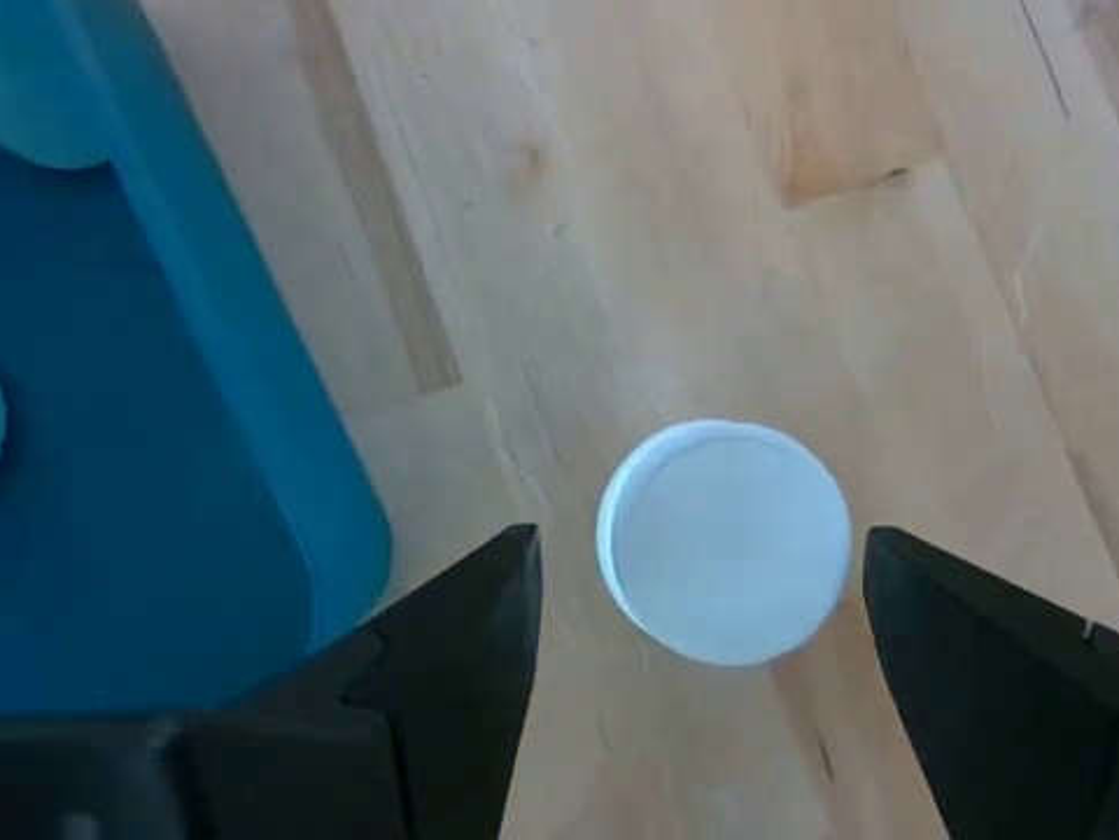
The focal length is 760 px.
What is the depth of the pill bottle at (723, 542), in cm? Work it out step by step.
Actual size: about 3.5 cm
Endpoints: (723, 421), (723, 666)
Size in pixels = 666 - 421 = 245 px
Depth = focal length * actual size / size in pixels = 760 * 3.5 / 245 = 10.9 cm
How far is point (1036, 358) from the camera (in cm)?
18.4
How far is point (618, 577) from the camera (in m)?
0.109
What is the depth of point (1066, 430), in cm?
18.3
